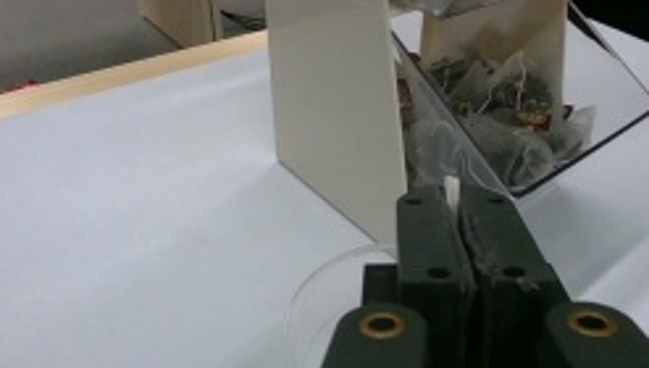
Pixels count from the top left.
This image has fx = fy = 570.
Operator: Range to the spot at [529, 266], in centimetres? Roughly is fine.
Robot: 8 centimetres
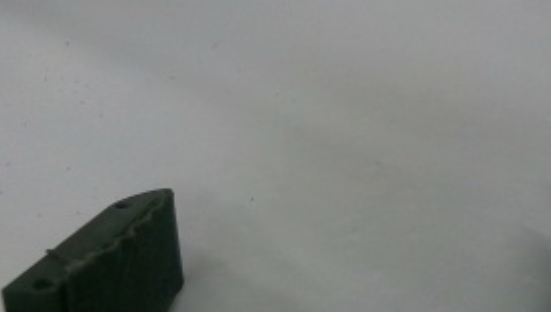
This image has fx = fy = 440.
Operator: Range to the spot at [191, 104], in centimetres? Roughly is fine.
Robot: 14 centimetres
